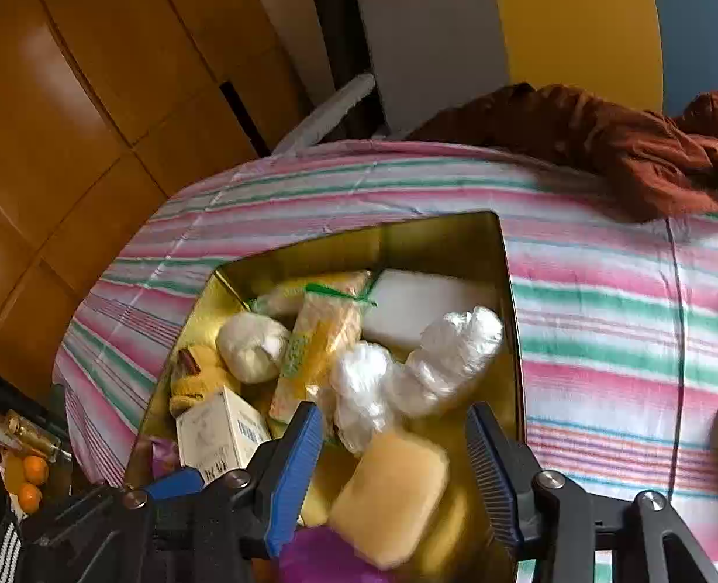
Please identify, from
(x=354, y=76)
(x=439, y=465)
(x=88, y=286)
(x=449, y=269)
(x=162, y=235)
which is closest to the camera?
(x=439, y=465)

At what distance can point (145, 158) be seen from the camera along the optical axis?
0.86 metres

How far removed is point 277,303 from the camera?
298mm

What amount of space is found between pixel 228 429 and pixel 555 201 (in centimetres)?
33.1

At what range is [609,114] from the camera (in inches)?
9.87

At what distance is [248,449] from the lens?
20.0 centimetres

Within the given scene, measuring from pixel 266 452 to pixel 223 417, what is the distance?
0.14 m

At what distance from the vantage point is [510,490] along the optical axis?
0.07 metres

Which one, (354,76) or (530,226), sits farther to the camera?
(354,76)

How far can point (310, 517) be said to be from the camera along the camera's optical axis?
0.20 m

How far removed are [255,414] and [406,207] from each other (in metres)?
0.25

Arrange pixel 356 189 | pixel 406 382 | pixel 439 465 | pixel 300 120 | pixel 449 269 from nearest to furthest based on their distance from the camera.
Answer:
pixel 439 465 < pixel 406 382 < pixel 449 269 < pixel 356 189 < pixel 300 120

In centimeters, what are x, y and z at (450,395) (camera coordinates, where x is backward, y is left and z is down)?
(-18.5, -4.9, 5.6)

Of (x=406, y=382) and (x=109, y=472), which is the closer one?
(x=406, y=382)

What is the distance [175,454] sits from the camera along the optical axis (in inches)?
8.85

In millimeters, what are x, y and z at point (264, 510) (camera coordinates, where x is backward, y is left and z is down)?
(-68, 22, 48)

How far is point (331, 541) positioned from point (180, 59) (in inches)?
49.27

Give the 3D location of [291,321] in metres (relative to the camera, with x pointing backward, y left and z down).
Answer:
(-0.293, 0.056, 0.025)

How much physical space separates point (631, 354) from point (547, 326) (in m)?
0.07

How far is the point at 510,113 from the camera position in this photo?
1.220 ft

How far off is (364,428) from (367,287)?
122mm

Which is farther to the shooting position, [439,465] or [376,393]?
[376,393]

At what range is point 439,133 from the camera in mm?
605
